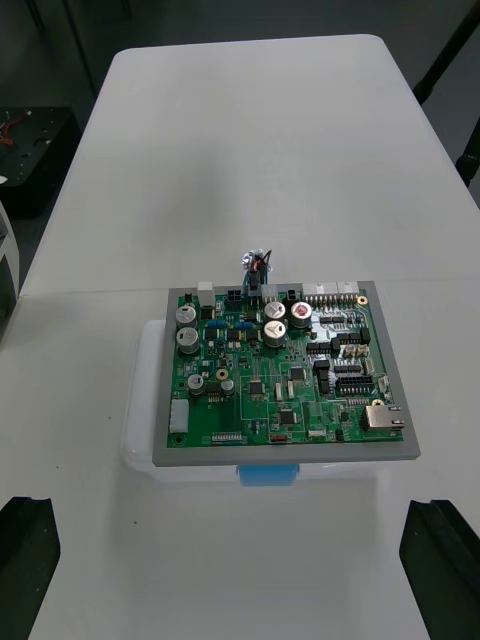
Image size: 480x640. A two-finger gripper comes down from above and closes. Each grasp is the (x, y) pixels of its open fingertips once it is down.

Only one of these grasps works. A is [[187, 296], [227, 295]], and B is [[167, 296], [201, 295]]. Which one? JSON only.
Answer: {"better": "A", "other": "finger_hits_object"}

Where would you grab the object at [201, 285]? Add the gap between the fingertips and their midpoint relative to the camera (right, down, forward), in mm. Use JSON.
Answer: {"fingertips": [[206, 274], [209, 322]], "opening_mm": 54, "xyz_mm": [-24, -21, 355]}

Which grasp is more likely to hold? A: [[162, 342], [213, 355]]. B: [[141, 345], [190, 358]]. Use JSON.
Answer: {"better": "A", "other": "slips"}

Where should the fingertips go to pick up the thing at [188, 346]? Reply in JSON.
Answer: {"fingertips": [[167, 351], [212, 338]]}

